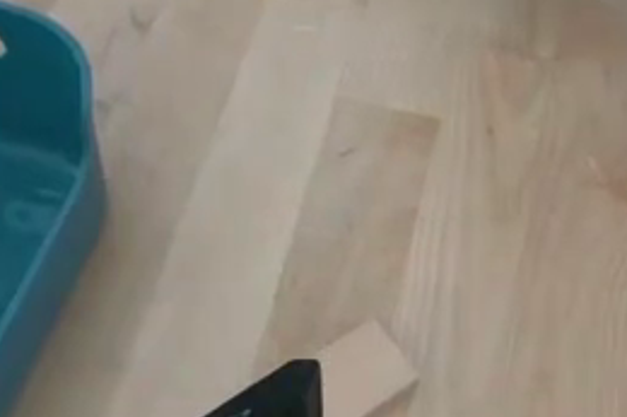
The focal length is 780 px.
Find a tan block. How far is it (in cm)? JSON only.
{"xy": [358, 382], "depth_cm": 28.5}
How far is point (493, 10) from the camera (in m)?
0.384
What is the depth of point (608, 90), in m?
0.368
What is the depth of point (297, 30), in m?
0.370
